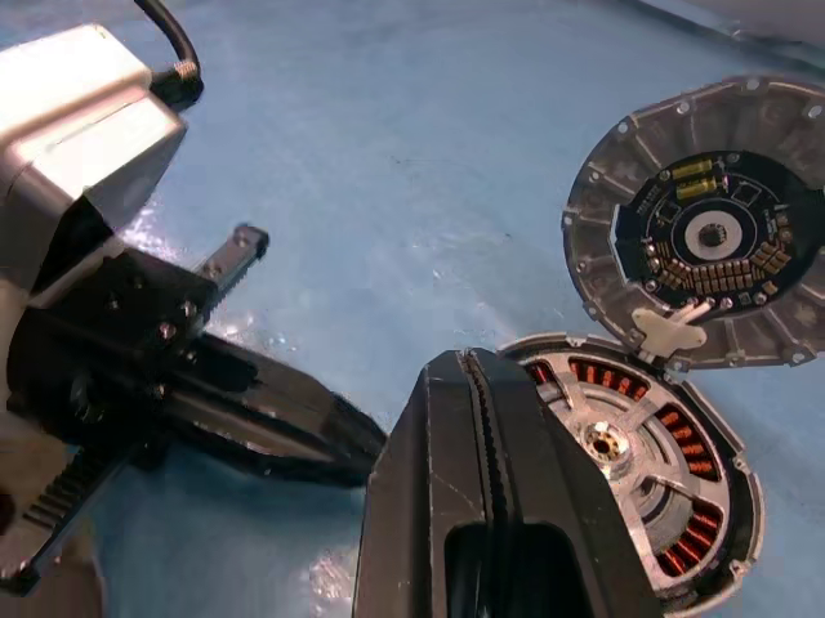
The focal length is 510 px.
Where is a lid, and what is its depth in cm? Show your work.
Location: (694, 218)
Opposite edges: (693, 92), (693, 367)
Size in pixels = 367 - 92 = 275 px
Actual size: about 9.2 cm
Distance = focal length * actual size / size in pixels = 510 * 9.2 / 275 = 17.1 cm
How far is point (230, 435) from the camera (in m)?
0.147
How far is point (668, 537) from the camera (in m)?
0.147
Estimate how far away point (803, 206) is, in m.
0.147
